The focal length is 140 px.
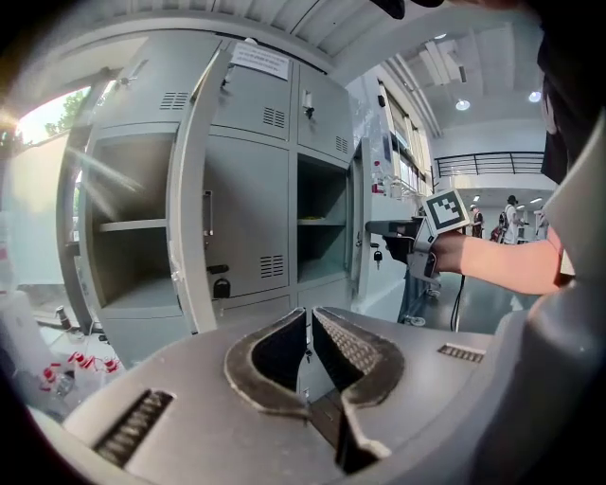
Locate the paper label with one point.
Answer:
(259, 59)

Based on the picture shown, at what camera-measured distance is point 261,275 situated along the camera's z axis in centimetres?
38.3

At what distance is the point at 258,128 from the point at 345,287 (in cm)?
65.4

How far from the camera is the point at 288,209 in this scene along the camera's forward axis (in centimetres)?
41.2

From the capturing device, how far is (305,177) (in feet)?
2.153

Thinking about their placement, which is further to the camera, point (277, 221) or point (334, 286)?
point (334, 286)

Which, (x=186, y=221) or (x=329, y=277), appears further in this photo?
(x=329, y=277)

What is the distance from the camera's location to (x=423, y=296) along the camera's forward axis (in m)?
1.352

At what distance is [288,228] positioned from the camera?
1.368 feet

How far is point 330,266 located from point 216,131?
0.636m

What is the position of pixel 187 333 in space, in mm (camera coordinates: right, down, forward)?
(-306, 246, 271)

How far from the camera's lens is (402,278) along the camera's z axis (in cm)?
84.5

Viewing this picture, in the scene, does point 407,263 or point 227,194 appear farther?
point 227,194

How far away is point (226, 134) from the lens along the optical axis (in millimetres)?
289

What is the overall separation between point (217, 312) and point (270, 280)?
0.169 metres

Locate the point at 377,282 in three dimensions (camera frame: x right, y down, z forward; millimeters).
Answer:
(371, 220, 672)

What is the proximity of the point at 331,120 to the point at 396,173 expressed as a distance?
2782 millimetres

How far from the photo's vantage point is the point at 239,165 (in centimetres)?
32.0
